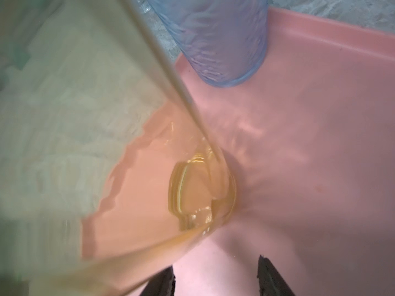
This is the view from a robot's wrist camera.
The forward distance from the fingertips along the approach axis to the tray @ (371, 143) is 5.5 cm.
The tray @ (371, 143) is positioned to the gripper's right.
